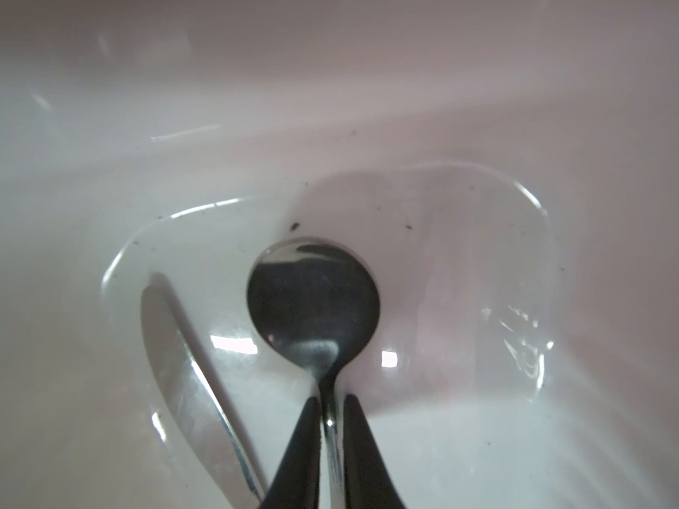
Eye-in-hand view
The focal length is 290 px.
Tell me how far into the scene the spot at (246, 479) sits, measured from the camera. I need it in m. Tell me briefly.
Measured from the camera, the spot at (246, 479) is 0.115 meters away.
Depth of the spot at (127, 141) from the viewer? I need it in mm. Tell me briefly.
The spot at (127, 141) is at a depth of 63 millimeters.
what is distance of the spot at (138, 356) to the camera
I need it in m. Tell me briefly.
The distance from the camera to the spot at (138, 356) is 0.092 meters.
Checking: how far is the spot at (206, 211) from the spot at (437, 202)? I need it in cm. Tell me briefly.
The spot at (206, 211) and the spot at (437, 202) are 5.9 centimeters apart.
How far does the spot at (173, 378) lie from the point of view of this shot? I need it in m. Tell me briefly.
The distance from the camera to the spot at (173, 378) is 0.096 meters.
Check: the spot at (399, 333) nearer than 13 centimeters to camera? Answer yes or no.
yes
